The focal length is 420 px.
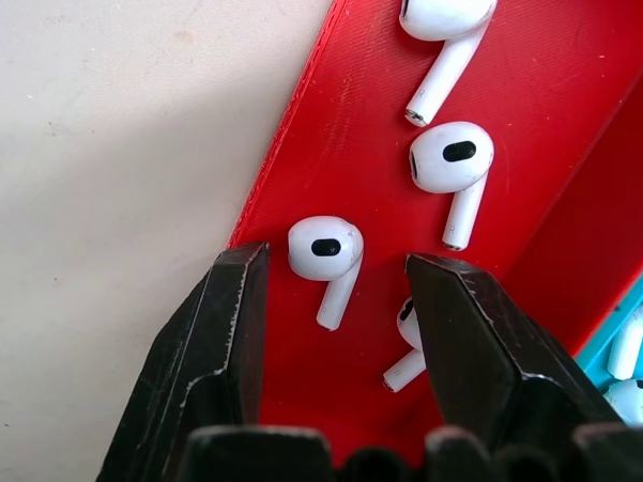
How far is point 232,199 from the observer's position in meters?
0.101

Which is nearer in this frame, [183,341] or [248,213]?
[183,341]

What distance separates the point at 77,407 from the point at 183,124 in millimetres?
89

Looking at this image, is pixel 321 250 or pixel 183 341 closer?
pixel 183 341

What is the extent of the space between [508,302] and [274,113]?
63 millimetres

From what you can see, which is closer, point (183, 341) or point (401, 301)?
point (183, 341)

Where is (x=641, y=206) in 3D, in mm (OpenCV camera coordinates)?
(63, -7, 84)

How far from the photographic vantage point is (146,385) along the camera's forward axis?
0.199ft

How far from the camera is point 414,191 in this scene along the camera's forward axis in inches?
3.97

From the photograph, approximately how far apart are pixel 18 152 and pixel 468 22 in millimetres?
101

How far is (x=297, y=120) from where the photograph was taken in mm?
94

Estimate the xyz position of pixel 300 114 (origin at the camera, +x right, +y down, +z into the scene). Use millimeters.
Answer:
(-5, -28, 94)

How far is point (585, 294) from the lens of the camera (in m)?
0.085

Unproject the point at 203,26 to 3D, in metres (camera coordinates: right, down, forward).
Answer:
(-0.025, -0.046, 0.089)

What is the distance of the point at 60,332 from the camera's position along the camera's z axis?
0.366 ft

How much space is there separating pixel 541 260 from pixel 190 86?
9.1 cm

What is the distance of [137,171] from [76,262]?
3.0cm

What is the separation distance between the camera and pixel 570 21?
9.1cm

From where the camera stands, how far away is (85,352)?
11.4 centimetres

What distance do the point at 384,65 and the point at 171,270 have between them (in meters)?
0.071

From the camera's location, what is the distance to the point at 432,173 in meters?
0.092
